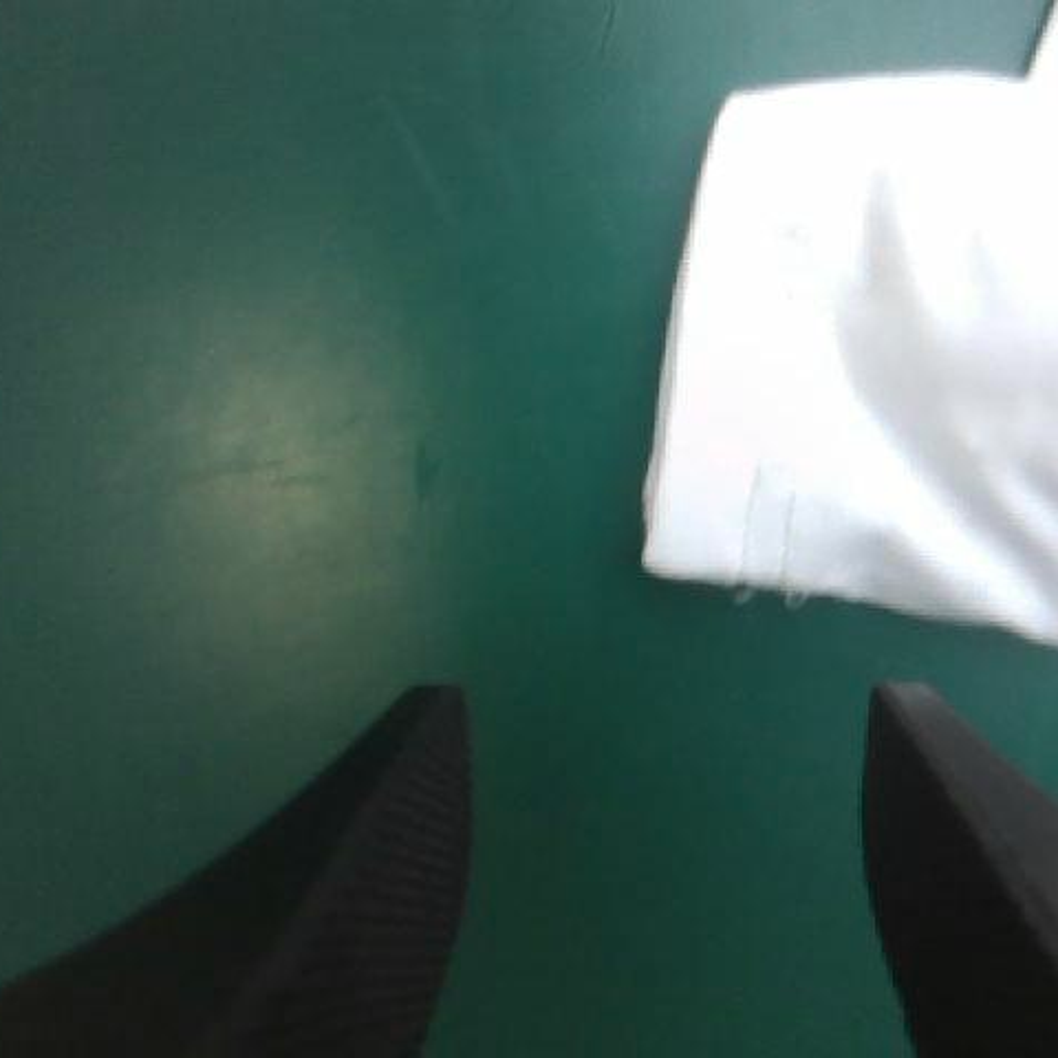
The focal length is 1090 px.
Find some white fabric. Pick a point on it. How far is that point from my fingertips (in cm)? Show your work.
Where the fingertips would meet: pixel (677, 761), depth ≈ 12.0 cm
White fabric: pixel (1021, 351), depth ≈ 15.7 cm
Ahead = object depth - fingertip depth = 15.7 - 12.0 = 3.7 cm
Right of the fingertips ≈ 5.0 cm
Down from the fingertips ≈ -4.9 cm
Straight-line distance = √(ahead² + right² + down²) = √(3.7² + 5.0² + (-4.9)²) = 7.9 cm
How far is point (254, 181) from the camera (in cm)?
16.5
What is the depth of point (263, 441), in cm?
17.2
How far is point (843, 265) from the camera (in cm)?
16.1
